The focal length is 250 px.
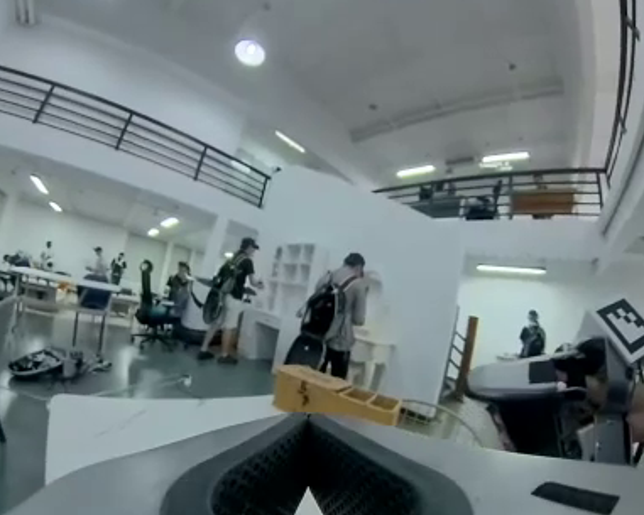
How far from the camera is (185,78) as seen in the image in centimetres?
436.0

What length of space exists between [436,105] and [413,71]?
1.164m

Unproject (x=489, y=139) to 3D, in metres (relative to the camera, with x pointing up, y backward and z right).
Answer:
(3.284, -6.166, 4.526)

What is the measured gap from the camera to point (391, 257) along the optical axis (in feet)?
10.343

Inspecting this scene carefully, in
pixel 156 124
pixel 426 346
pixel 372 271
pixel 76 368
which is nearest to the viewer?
pixel 76 368

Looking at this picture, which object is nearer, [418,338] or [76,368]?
[76,368]

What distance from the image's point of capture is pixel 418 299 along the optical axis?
2.793 m

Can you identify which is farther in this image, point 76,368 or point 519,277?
point 519,277

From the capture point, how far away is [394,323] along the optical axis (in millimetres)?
2879

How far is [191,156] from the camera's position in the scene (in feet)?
15.108

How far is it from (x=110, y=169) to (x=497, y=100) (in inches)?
309.47

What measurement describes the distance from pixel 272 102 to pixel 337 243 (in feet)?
14.231

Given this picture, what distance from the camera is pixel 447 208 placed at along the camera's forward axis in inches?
184.13

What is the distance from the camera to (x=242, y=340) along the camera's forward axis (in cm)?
358.3

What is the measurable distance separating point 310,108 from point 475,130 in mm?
4373

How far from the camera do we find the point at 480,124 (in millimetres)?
5768

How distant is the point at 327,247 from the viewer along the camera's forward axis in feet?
12.735

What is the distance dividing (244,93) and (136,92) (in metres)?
2.348

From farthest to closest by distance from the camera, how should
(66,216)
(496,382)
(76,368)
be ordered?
(66,216), (76,368), (496,382)

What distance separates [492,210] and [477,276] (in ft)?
4.489

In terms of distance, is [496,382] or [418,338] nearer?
[496,382]

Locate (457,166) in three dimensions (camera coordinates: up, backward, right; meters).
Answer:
(2.726, -7.048, 3.950)

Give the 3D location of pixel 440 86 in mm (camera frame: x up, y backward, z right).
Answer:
(3960, -5213, 2727)
